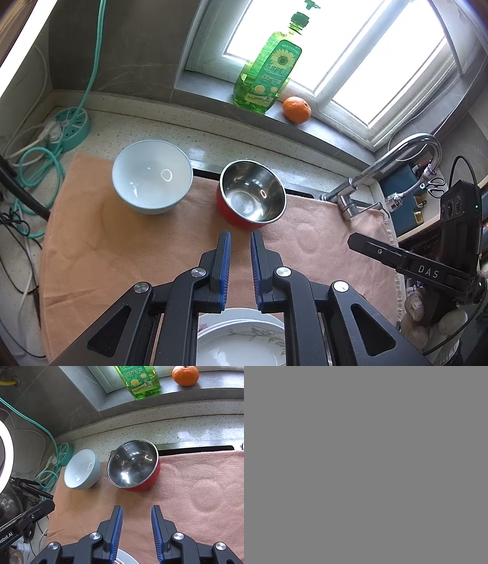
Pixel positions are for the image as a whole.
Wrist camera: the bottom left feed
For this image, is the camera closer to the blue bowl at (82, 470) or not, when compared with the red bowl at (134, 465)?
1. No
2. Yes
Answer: 1
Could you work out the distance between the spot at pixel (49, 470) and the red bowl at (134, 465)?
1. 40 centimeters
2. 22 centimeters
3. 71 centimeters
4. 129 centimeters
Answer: 1
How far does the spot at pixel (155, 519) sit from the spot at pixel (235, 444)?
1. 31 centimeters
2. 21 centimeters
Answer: 1
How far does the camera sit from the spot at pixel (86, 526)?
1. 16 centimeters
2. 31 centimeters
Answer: 2
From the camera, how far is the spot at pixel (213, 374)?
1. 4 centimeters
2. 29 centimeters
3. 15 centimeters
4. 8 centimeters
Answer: 2
